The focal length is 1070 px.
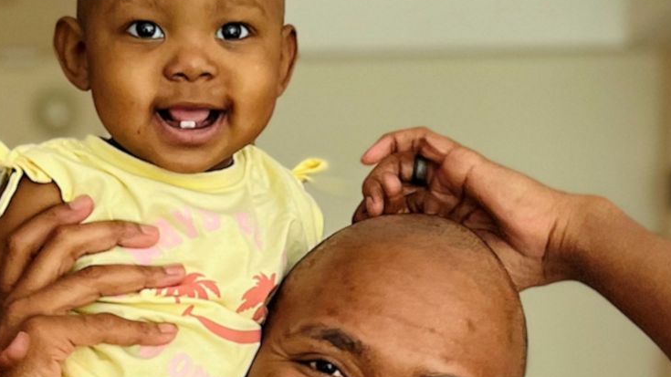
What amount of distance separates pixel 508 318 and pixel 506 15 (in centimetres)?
330

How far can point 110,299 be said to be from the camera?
3.41 ft

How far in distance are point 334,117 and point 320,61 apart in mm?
229

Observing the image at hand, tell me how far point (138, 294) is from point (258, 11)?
309 millimetres

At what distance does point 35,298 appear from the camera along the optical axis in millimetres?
984

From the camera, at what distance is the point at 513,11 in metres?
4.35

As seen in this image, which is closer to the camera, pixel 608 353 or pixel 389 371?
pixel 389 371

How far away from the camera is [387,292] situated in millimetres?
1135

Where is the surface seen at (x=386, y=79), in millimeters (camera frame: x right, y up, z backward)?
(203, 439, -4424)

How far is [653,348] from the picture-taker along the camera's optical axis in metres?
4.38

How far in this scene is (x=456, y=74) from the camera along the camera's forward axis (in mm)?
4518

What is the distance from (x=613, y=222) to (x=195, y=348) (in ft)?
1.73

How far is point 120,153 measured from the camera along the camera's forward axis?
108 centimetres

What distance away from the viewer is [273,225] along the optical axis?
1170 millimetres

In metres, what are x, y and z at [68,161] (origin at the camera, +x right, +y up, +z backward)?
(-0.27, 0.03, -1.06)

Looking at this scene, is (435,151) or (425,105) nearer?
(435,151)

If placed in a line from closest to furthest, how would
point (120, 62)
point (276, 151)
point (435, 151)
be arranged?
point (120, 62) < point (435, 151) < point (276, 151)

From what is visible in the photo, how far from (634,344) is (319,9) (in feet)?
6.11

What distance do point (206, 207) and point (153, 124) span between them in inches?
4.1

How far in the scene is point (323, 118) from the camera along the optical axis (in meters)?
4.32

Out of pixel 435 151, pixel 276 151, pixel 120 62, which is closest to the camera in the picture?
pixel 120 62

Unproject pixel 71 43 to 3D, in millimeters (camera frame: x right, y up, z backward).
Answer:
(-277, 153, -1116)

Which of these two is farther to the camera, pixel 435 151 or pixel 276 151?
pixel 276 151
